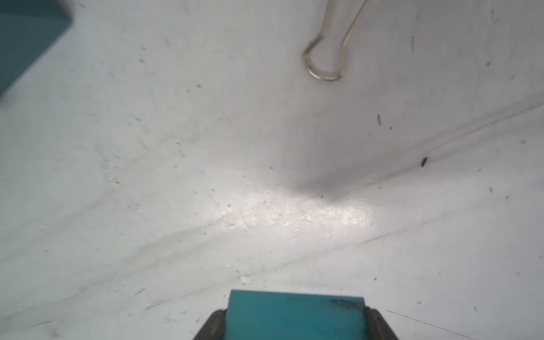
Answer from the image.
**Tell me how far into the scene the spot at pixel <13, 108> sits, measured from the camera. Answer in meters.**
Roughly 0.166m from the viewpoint.

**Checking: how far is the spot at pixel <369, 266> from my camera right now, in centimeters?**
Depth: 14.4cm.

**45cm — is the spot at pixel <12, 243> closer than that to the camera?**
yes

